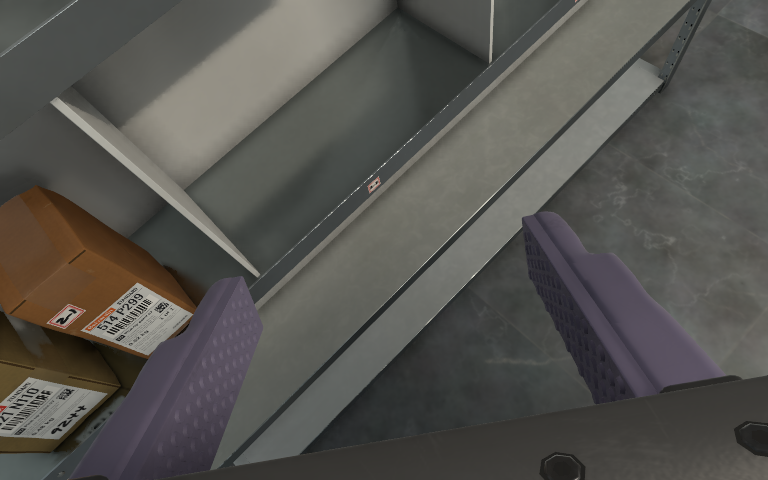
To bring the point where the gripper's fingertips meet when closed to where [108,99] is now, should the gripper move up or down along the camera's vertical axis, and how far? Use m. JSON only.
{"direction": "up", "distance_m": 0.163}

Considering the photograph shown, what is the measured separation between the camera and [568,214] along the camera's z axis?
150.1cm

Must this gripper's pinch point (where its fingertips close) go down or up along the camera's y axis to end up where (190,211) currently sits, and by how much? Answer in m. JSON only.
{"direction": "up", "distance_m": 0.039}

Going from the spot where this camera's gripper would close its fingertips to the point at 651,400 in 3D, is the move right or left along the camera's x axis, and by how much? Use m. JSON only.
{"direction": "right", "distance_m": 0.032}

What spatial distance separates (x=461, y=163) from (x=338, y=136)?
0.489 metres

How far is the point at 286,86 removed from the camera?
2.359ft

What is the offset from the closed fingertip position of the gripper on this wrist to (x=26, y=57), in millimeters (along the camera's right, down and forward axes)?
(-211, -118, 143)

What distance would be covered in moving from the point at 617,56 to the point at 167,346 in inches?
50.72

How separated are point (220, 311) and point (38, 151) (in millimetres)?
520

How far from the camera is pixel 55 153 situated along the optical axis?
0.543 metres

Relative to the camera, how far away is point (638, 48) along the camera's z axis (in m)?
1.169

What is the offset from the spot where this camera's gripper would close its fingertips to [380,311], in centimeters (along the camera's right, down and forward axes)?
(-0.8, 13.7, 88.3)

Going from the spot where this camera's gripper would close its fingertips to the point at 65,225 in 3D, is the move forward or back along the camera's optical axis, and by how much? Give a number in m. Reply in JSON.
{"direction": "forward", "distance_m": 0.297}

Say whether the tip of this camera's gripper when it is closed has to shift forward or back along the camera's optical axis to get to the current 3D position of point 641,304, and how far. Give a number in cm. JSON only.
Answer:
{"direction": "back", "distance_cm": 5.6}

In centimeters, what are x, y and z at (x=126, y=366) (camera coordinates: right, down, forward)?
(-31.4, 15.4, 61.2)

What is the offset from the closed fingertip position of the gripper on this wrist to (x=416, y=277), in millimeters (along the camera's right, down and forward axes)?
(68, 69, 909)

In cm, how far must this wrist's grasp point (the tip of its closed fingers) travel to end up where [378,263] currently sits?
91.0

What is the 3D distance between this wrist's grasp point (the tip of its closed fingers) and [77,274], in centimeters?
40.5

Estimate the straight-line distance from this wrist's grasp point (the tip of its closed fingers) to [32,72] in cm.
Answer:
28.3

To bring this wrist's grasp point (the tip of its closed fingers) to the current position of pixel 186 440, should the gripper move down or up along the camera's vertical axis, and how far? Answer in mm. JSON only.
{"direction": "down", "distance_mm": 31}
